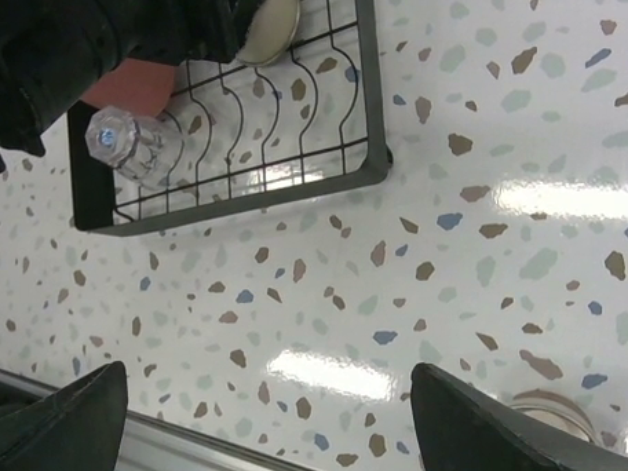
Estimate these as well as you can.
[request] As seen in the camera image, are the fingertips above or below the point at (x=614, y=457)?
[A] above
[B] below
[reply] [A]
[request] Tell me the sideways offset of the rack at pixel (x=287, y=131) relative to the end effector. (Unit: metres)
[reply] right 0.013 m
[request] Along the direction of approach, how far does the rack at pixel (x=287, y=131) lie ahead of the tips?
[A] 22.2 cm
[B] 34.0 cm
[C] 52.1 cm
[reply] [B]
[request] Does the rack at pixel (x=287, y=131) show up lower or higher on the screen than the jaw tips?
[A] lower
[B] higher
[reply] [B]
